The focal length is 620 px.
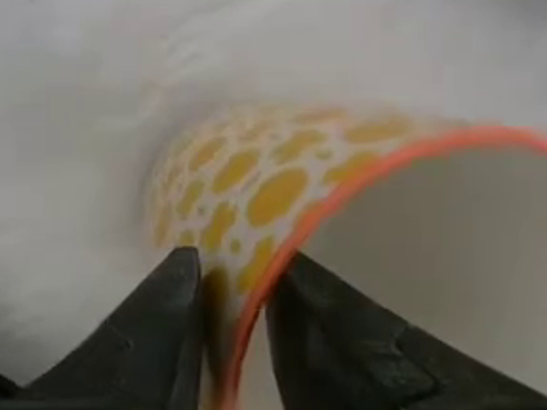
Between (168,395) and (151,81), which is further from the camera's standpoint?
(151,81)

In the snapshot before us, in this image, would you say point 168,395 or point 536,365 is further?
point 536,365

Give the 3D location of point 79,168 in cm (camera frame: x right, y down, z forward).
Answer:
(-6.2, -1.1, 19.0)

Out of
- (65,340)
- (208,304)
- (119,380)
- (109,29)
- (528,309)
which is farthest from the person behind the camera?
(65,340)

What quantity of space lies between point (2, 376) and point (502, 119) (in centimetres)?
20.9

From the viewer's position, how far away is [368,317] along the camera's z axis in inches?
3.11

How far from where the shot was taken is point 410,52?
0.229m

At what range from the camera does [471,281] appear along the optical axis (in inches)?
5.93

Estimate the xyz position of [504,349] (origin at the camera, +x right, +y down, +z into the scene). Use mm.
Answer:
(50, 32, 149)

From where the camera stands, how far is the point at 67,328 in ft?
0.673

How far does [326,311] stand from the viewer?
0.079m

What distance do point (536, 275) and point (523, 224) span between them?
0.012 metres

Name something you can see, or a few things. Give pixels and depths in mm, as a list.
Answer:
- spotted mug (397, 279): 158 mm

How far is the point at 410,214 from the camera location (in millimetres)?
151

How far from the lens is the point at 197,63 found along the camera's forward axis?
0.643 feet

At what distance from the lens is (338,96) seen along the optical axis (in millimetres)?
222
